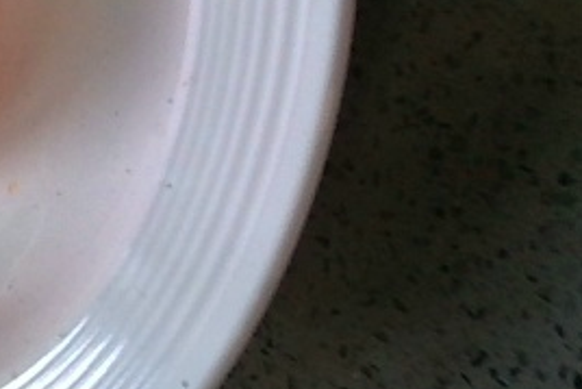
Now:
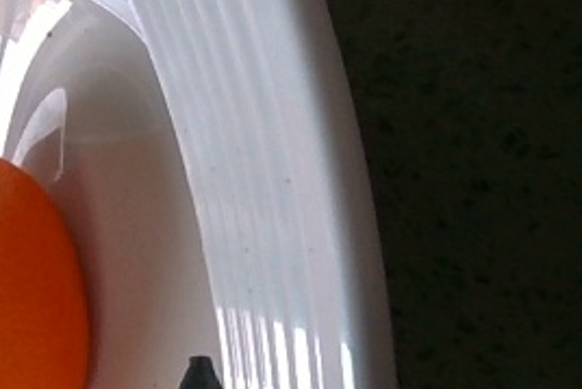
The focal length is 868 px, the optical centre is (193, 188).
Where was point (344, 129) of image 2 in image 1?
moved
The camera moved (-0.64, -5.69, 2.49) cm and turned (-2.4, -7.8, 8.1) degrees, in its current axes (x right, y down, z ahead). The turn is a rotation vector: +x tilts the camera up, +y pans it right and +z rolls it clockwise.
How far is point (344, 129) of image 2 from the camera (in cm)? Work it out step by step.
Match in image 1: it moved, so can't triangulate
Depth ≈ 6.2 cm
